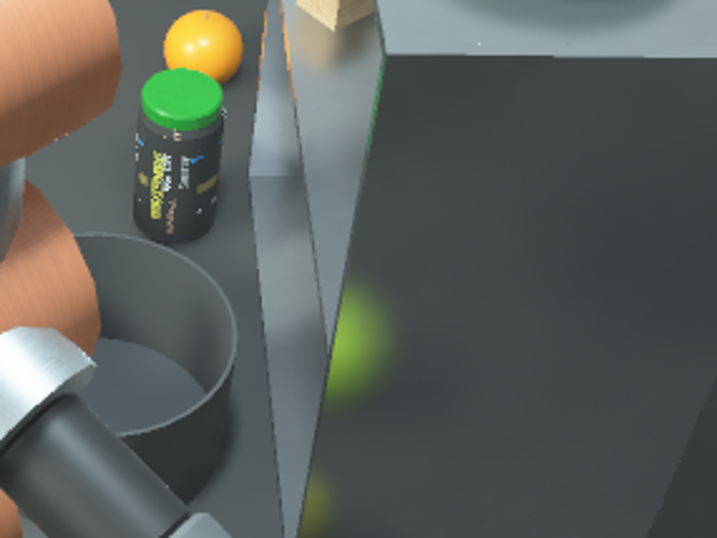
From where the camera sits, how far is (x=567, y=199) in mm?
945

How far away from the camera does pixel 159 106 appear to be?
1336 millimetres

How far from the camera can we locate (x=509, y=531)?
116.0cm

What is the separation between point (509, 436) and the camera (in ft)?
3.56

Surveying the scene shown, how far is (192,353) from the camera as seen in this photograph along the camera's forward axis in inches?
51.45

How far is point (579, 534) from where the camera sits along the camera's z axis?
1169mm

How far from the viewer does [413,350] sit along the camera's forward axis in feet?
3.35

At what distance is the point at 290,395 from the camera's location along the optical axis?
131.4 cm
